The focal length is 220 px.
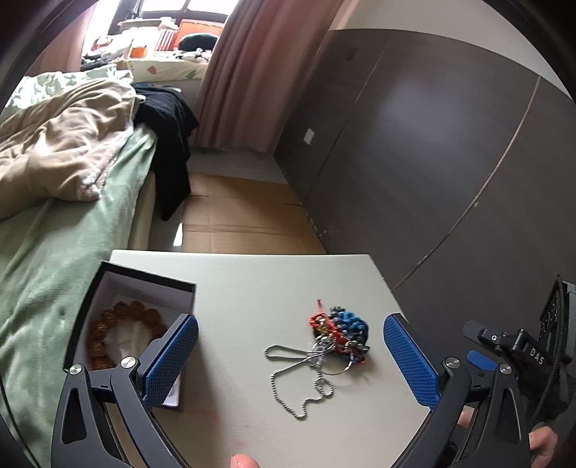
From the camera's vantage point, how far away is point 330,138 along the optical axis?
1.057 m

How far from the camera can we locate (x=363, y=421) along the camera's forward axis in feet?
0.635

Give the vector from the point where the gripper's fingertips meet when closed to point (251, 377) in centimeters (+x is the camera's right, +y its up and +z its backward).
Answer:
(-3.9, -9.6, -6.9)

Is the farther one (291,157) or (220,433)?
(291,157)

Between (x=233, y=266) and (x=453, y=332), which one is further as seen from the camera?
(x=453, y=332)

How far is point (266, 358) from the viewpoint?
8.68 inches

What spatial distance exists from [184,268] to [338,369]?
0.230 m

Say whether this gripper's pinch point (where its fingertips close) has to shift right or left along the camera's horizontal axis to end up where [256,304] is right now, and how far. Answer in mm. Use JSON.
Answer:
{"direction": "left", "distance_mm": 40}

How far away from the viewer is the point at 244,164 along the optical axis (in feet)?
4.768

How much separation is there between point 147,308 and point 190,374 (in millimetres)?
81

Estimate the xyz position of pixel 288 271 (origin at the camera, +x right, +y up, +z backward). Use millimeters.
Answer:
(-1, -31, -320)

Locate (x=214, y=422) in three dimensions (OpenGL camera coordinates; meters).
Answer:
(-0.070, -0.160, -0.152)

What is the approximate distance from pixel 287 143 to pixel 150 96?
3.390ft

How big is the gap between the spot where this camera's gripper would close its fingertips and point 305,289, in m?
0.180

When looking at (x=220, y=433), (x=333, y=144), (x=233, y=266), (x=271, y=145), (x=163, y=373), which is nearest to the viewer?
(x=163, y=373)

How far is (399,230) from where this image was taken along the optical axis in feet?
2.356

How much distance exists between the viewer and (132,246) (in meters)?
0.431

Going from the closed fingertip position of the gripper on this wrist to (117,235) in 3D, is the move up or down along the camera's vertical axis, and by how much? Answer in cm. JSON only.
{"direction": "up", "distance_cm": 5.9}

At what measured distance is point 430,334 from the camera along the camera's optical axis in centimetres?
57.5

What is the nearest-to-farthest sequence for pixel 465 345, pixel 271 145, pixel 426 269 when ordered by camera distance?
pixel 465 345 < pixel 426 269 < pixel 271 145

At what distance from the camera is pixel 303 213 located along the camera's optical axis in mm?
1270

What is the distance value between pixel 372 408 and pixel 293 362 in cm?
12.1

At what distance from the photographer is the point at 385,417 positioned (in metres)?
0.201

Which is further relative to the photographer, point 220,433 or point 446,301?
point 446,301

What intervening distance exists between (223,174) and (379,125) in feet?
3.071

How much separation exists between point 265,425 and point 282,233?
3.107 ft

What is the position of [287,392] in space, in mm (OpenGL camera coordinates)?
(-2, -150, -199)
